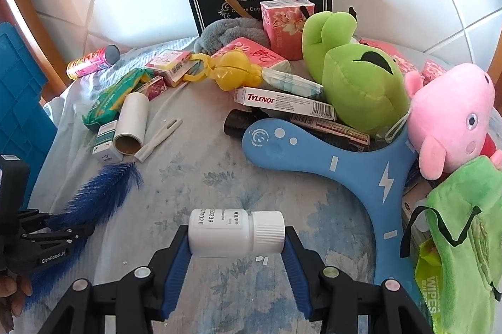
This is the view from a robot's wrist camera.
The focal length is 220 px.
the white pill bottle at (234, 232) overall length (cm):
5.0
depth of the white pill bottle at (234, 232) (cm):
10.8
